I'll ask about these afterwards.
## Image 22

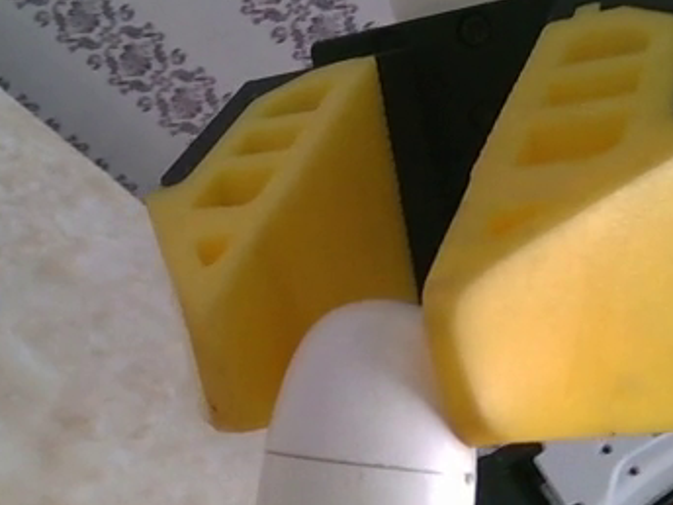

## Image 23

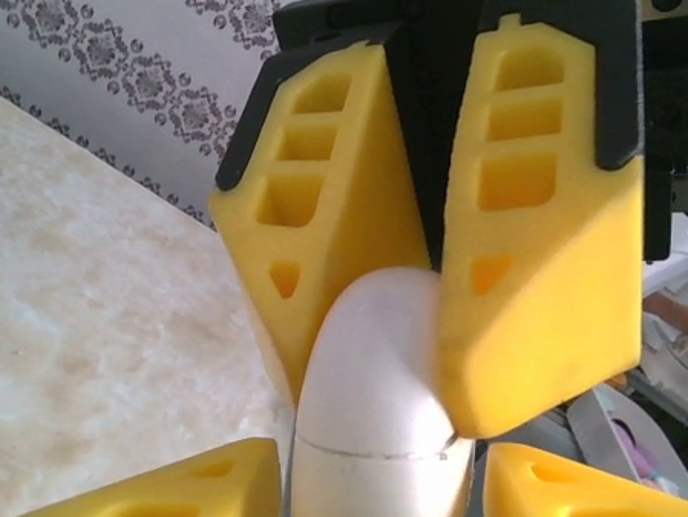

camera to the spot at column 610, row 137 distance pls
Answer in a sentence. I'd say 3.0in.
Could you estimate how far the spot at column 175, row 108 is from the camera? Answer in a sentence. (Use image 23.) I'd estimate 27.4in.
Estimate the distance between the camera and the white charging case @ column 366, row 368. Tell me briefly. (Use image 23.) Somewhere near 2.8in.
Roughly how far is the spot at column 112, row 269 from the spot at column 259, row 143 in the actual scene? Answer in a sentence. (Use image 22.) It's about 19.4in.
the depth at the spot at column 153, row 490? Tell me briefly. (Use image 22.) Close to 17.5in.
